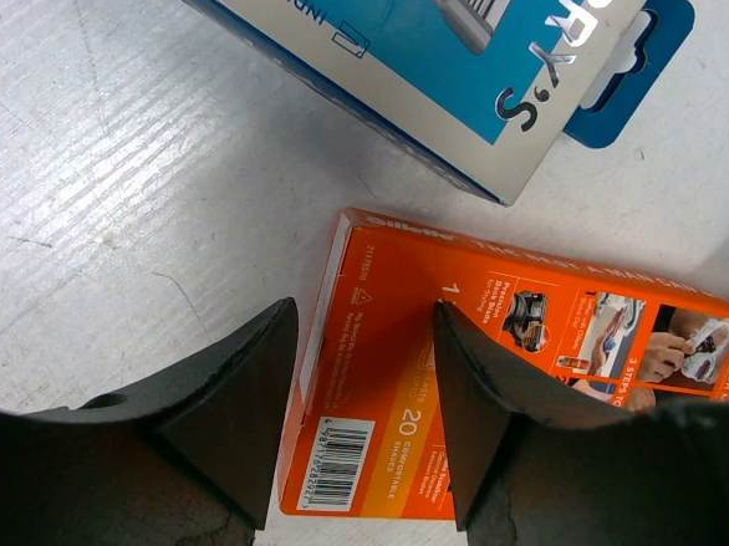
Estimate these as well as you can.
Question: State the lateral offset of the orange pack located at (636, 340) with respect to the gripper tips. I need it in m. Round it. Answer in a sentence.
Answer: The sideways correction needed to align the end effector with the orange pack located at (636, 340) is 0.09 m right.

